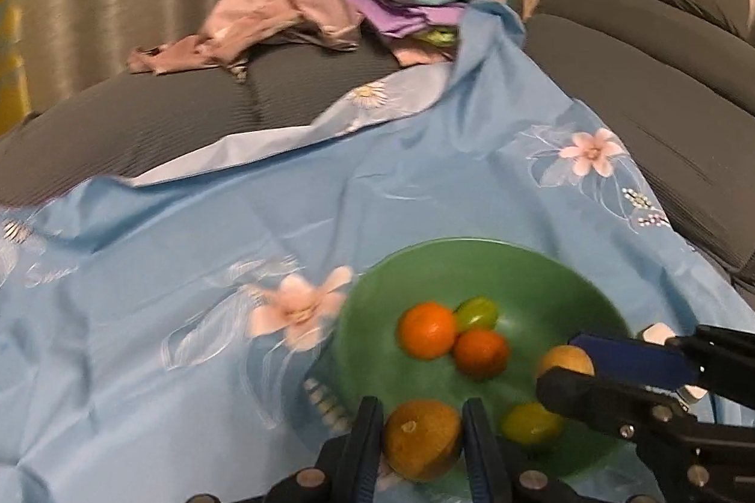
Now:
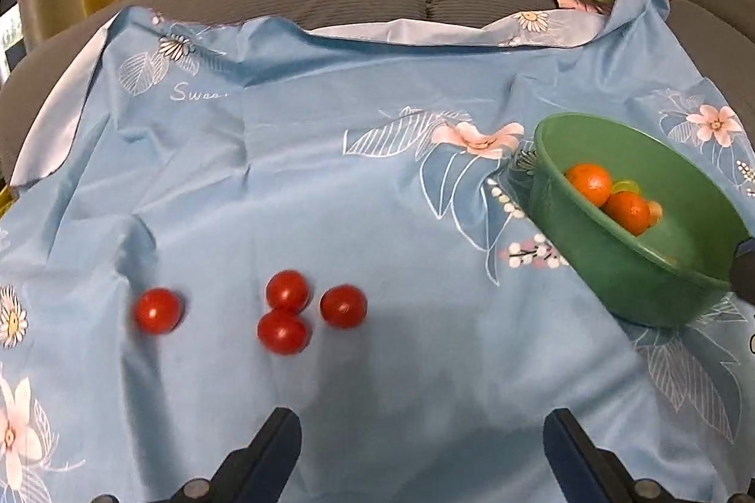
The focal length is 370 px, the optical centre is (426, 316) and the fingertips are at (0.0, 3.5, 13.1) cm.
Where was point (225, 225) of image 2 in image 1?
[96, 461]
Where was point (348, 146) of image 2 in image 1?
[170, 359]
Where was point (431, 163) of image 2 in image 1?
[252, 362]
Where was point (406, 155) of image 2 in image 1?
[226, 356]
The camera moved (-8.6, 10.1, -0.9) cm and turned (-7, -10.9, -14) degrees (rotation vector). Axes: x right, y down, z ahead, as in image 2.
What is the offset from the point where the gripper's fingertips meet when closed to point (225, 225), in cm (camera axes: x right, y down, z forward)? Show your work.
In image 1: (96, 461)
Lens distortion: too large to triangulate
Depth ≈ 25.3 cm
Right of the camera ≈ -15.8 cm
Down from the camera ≈ -7.1 cm
From the fingertips = (right, down, depth) − fingertips = (-15.8, -7.1, 25.3) − (0.0, 3.5, 13.1) = (-15.8, -10.6, 12.2) cm
Between the fingers? no
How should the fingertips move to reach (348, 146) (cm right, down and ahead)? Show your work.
In image 1: (170, 359)
Lens distortion: too large to triangulate
Depth ≈ 28.1 cm
Right of the camera ≈ -6.5 cm
Down from the camera ≈ -14.2 cm
From the fingertips = (right, down, depth) − fingertips = (-6.5, -14.2, 28.1) − (0.0, 3.5, 13.1) = (-6.5, -17.7, 15.0) cm
Between the fingers? no
